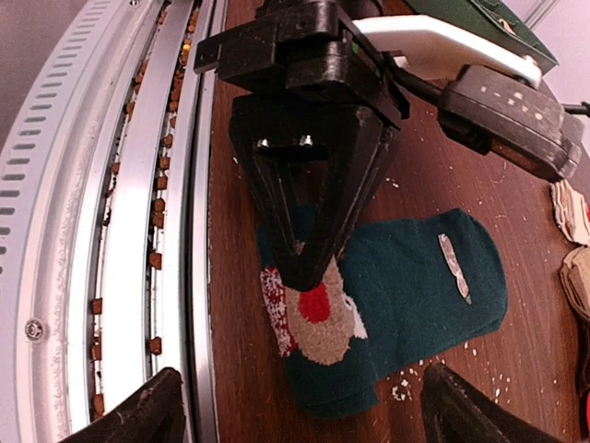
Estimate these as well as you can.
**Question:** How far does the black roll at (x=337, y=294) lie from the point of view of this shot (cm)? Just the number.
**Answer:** Black roll not visible

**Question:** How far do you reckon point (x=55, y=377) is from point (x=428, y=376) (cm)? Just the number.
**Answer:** 15.6

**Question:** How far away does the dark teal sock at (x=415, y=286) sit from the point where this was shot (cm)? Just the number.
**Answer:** 17.2

